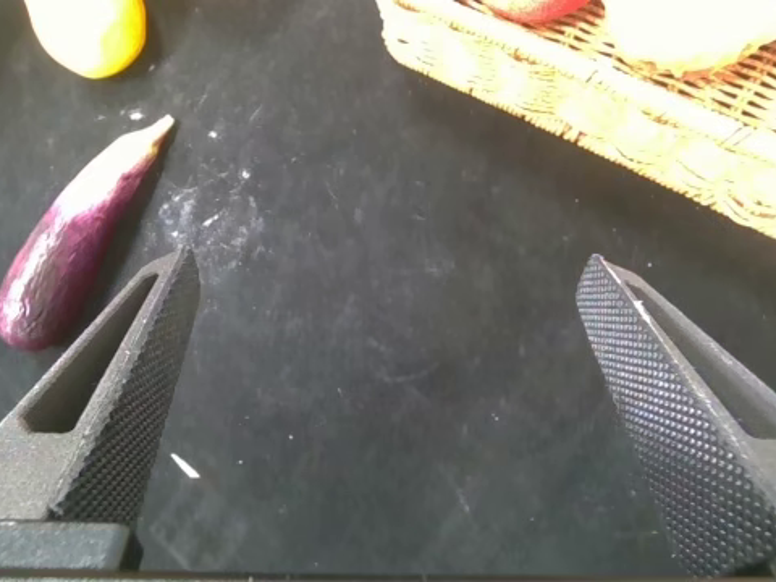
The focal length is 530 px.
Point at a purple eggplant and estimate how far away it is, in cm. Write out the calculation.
Position in the image: (80, 235)
Edges: (17, 346), (123, 134)
Size in pixels = sqrt((123 - 17)**2 + (346 - 134)**2) = 237 px
Real size ~ 14.9 cm
Depth = focal length * real size / size in pixels = 530 * 14.9 / 237 = 33.3 cm
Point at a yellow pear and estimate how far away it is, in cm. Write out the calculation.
Position in the image: (88, 33)
Edges: (37, 39), (146, 39)
Size in pixels = 146 - 37 = 109 px
Real size ~ 6.7 cm
Depth = focal length * real size / size in pixels = 530 * 6.7 / 109 = 32.6 cm
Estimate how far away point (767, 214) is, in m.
0.221
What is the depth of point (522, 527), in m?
0.249
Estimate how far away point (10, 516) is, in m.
0.066
